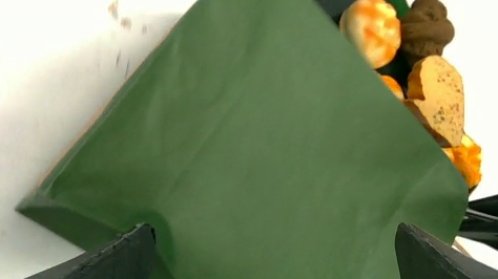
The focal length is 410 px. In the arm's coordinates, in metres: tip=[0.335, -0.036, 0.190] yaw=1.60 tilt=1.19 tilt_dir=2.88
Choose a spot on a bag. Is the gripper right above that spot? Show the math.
Bag: pixel (265, 168)
Going straight down, the gripper lands at: (187, 239)
Error right in the image ≈ 0.043 m
Error up in the image ≈ 0.044 m
Image right, in the arm's axes = (cos(yaw), sin(yaw)) = (cos(1.60), sin(1.60)) = (-0.029, 1.000)
Image up, in the arm's axes = (-sin(yaw), cos(yaw)) = (-1.000, -0.029)
Move = error right × image right + error up × image up = 0.043 × (-0.029, 1.000) + 0.044 × (-1.000, -0.029) = (-0.045, 0.042) m
Target = tip + move = (0.335, -0.036) + (-0.045, 0.042) = (0.290, 0.006) m
Length of the move = √((-0.045)² + 0.042²) = 0.062 m
Lined up (within 0.02 m)? 0.062 ≥ 0.02, so no
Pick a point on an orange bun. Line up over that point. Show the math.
Orange bun: pixel (372, 27)
Going straight down, the gripper lands at: (187, 239)
Error right in the image ≈ 0.214 m
Error up in the image ≈ 0.238 m
Image right, in the arm's axes = (cos(yaw), sin(yaw)) = (cos(1.60), sin(1.60)) = (-0.029, 1.000)
Image up, in the arm's axes = (-sin(yaw), cos(yaw)) = (-1.000, -0.029)
Move = error right × image right + error up × image up = 0.214 × (-0.029, 1.000) + 0.238 × (-1.000, -0.029) = (-0.244, 0.207) m
Target = tip + move = (0.335, -0.036) + (-0.244, 0.207) = (0.091, 0.171) m
Length of the move = √((-0.244)² + 0.207²) = 0.320 m
Lined up to begin with (within 0.02 m)? 0.320 ≥ 0.02, so no
